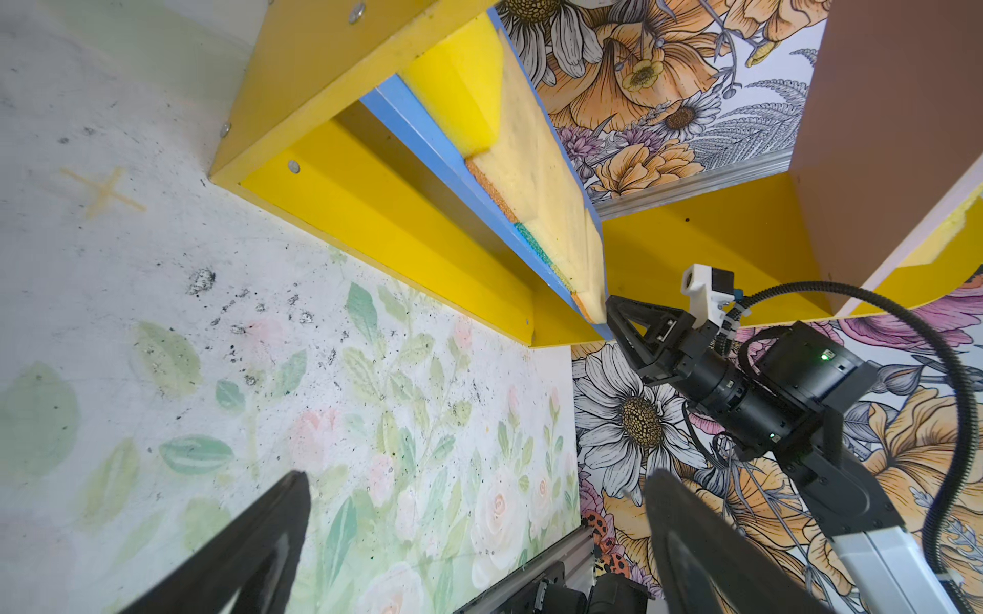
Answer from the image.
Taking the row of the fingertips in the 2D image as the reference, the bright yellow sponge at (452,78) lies above it.
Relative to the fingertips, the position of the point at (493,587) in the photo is lower.
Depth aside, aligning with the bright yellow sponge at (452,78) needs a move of 1.1 centimetres left and 10.1 centimetres up.
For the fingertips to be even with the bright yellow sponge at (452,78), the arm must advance 14.0 centimetres.
